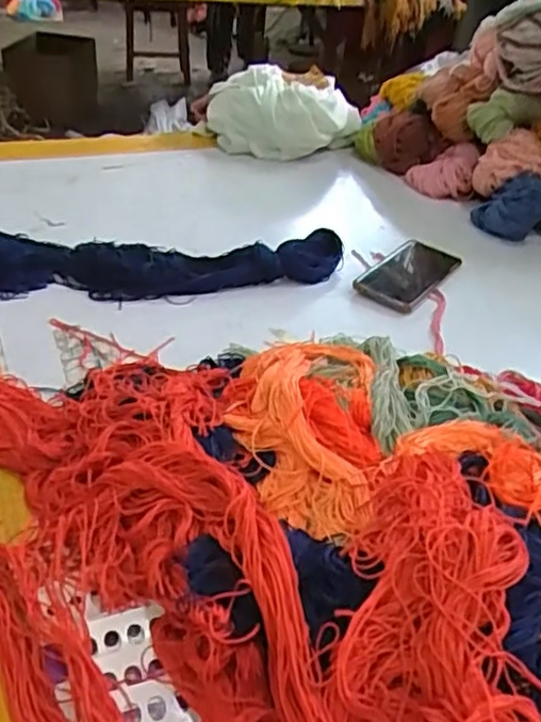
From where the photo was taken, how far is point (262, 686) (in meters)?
0.368

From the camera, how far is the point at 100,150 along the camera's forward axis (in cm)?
106.6

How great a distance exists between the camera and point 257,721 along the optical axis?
1.156 ft

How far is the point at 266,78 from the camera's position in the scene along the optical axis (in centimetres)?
109.0

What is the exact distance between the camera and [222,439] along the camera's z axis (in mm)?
487

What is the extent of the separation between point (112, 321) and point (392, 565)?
0.434 meters

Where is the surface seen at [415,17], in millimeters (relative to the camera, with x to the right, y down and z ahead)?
(549, -1296, 2525)

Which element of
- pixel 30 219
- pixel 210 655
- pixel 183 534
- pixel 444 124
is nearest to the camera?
pixel 210 655

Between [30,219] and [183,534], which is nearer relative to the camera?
[183,534]

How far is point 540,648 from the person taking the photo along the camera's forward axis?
35.5 cm

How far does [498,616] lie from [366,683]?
75mm

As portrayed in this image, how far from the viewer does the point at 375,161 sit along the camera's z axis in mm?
1118

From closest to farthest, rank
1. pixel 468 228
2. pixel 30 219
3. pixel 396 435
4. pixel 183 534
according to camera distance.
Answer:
1. pixel 183 534
2. pixel 396 435
3. pixel 30 219
4. pixel 468 228

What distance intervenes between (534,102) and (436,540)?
81.6cm

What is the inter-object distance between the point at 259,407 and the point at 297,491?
2.93 inches

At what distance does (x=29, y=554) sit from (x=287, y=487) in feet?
0.564

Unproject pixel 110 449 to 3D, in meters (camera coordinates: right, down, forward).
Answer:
(-0.112, 0.061, 0.473)

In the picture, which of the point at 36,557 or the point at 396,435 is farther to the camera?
the point at 396,435

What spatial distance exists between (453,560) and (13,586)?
0.874ft

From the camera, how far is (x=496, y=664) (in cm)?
33.9

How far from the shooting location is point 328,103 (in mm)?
1092

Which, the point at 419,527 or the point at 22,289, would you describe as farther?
the point at 22,289

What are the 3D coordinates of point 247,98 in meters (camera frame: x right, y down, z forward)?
(-0.036, -0.417, 1.067)
